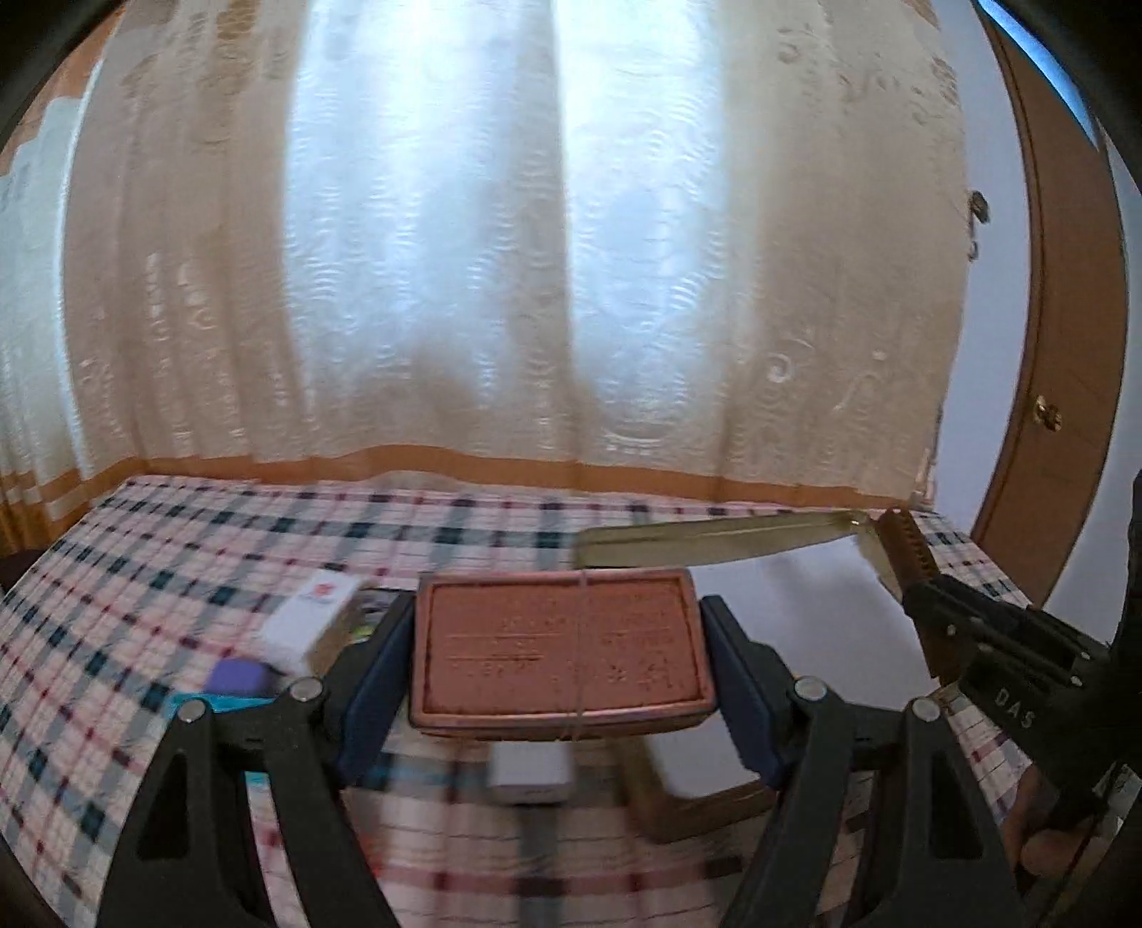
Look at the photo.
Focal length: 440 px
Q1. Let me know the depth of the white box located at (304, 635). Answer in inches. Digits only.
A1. 8.3

